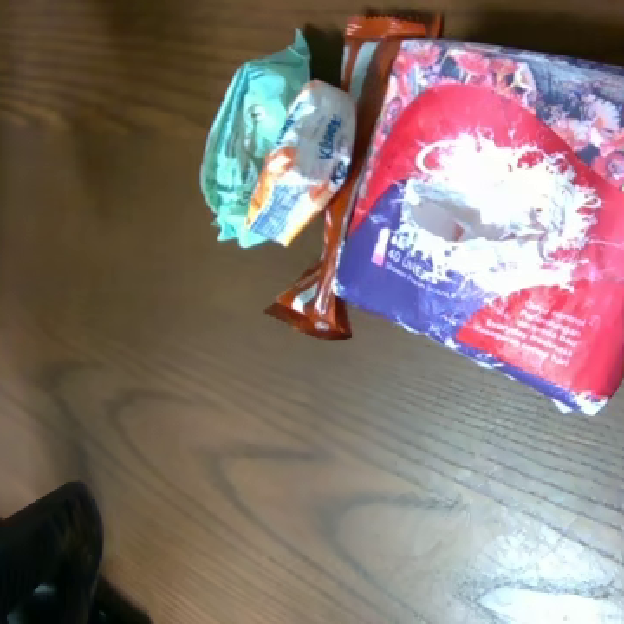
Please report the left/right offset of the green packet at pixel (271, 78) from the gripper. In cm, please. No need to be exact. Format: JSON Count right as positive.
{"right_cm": -5}
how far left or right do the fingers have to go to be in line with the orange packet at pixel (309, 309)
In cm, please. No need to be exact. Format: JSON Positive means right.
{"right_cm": -3}
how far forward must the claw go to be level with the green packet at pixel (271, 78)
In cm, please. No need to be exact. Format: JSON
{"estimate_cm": 23}
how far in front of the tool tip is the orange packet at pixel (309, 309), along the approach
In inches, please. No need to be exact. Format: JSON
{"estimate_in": 8}
